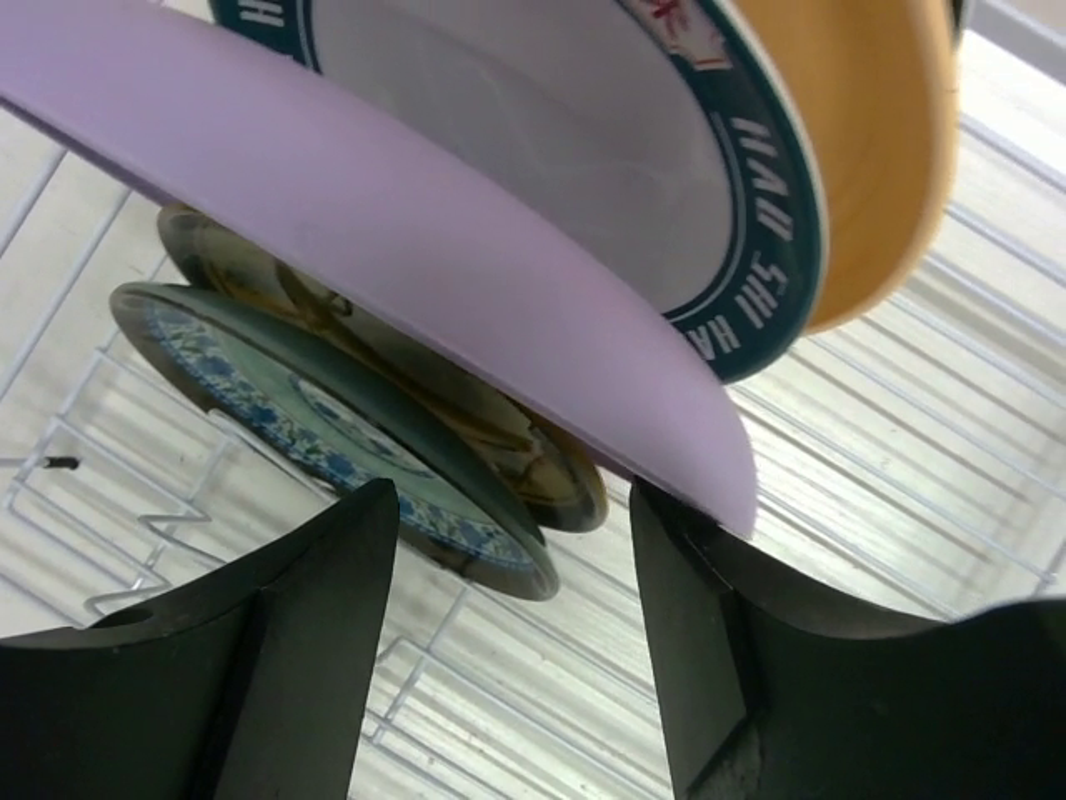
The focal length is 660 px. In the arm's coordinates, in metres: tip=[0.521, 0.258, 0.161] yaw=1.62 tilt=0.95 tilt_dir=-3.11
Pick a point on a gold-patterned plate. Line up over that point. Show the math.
Gold-patterned plate: at (538, 459)
Going straight down, the gripper lands at: (513, 489)
Error right in the picture ≈ 0.006 m
Error up in the picture ≈ 0.007 m
Picture right, in the arm's axes = (cos(yaw), sin(yaw)) = (cos(1.62), sin(1.62)) = (-0.049, 0.999)
Picture up, in the arm's axes = (-sin(yaw), cos(yaw)) = (-0.999, -0.049)
Move = error right · picture right + error up · picture up = 0.006 · (-0.049, 0.999) + 0.007 · (-0.999, -0.049) = (-0.007, 0.006) m
Target = tip + move = (0.521, 0.258) + (-0.007, 0.006) = (0.514, 0.264) m
Length of the move = √((-0.007)² + 0.006²) = 0.009 m
Lined up to begin with (within 0.02 m)? 0.009 < 0.02, so yes
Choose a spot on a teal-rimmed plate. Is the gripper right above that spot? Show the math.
Teal-rimmed plate: at (327, 387)
Going straight down, the gripper lands at: (513, 489)
Error right in the picture ≈ -0.038 m
Error up in the picture ≈ 0.022 m
Picture right, in the arm's axes = (cos(yaw), sin(yaw)) = (cos(1.62), sin(1.62)) = (-0.049, 0.999)
Picture up, in the arm's axes = (-sin(yaw), cos(yaw)) = (-0.999, -0.049)
Move = error right · picture right + error up · picture up = -0.038 · (-0.049, 0.999) + 0.022 · (-0.999, -0.049) = (-0.020, -0.039) m
Target = tip + move = (0.521, 0.258) + (-0.020, -0.039) = (0.501, 0.219) m
Length of the move = √((-0.020)² + (-0.039)²) = 0.044 m
Lined up (within 0.02 m)? 0.044 ≥ 0.02, so no
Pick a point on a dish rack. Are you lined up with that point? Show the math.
Dish rack: at (908, 432)
Going straight down, the gripper lands at: (513, 489)
Error right in the picture ≈ 0.164 m
Error up in the picture ≈ 0.015 m
Picture right, in the arm's axes = (cos(yaw), sin(yaw)) = (cos(1.62), sin(1.62)) = (-0.049, 0.999)
Picture up, in the arm's axes = (-sin(yaw), cos(yaw)) = (-0.999, -0.049)
Move = error right · picture right + error up · picture up = 0.164 · (-0.049, 0.999) + 0.015 · (-0.999, -0.049) = (-0.023, 0.163) m
Target = tip + move = (0.521, 0.258) + (-0.023, 0.163) = (0.498, 0.421) m
Length of the move = √((-0.023)² + 0.163²) = 0.165 m
Lined up (within 0.02 m)? 0.165 ≥ 0.02, so no
